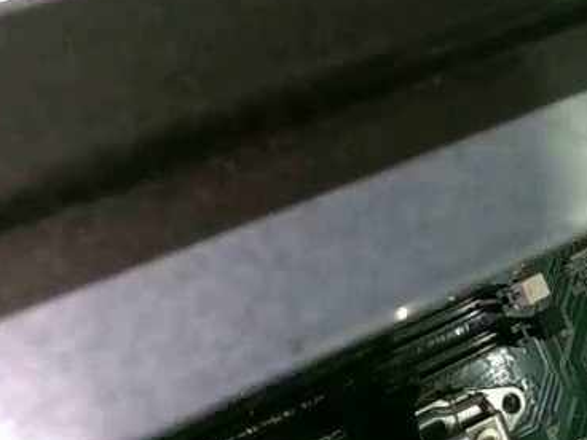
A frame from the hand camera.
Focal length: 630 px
Distance of point (x=421, y=389) from the lens (centimeters)?
17.6
Point (x=520, y=289) — depth (centimeters)?
16.9
Checking: how far is point (x=531, y=356) from my camera right now (centimeters)?
18.4
I want to know how far point (x=318, y=416) is from the camera. (Unit: centimeters)
17.4
Out of point (x=394, y=418) and point (x=426, y=383), which is closer in?
point (x=394, y=418)
What's the length of the vector from point (x=426, y=383) to point (x=394, y=418) (centimeters)?
5.0
